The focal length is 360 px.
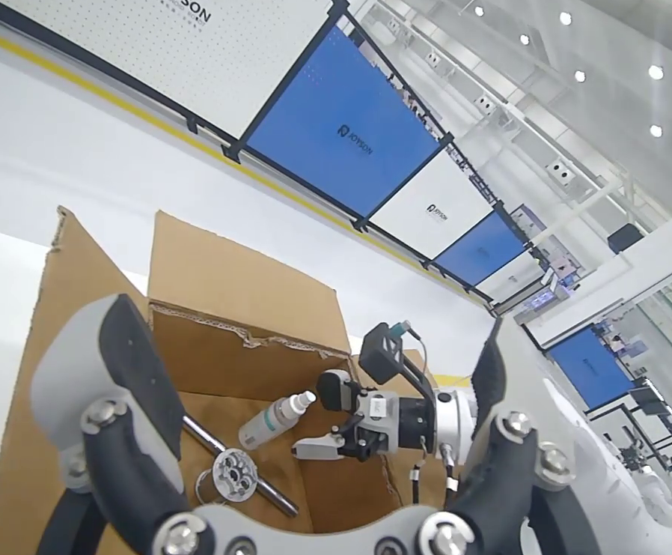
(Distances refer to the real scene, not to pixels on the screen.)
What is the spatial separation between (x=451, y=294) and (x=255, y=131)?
10.425 feet

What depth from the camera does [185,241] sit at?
0.411m

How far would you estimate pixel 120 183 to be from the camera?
61.97 inches

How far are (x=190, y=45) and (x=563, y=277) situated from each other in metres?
5.551

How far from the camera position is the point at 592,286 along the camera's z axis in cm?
516.5

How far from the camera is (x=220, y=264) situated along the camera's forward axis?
1.425 feet

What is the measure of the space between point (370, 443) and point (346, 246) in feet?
9.105

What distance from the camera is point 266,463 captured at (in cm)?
49.2

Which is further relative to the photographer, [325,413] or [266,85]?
[266,85]

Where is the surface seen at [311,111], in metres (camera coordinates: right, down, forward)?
(-0.169, -1.141, 2.526)

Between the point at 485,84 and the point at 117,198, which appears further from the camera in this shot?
the point at 485,84

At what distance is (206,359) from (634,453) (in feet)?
5.262

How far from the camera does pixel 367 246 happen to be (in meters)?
3.474

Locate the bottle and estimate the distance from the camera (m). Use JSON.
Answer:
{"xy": [272, 421], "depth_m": 0.441}

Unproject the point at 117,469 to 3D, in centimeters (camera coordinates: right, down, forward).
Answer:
(-4.5, 4.0, 6.7)

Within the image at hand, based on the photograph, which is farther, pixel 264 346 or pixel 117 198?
pixel 117 198

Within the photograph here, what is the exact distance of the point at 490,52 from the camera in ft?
19.948

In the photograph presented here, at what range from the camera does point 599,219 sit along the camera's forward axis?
5.600 meters
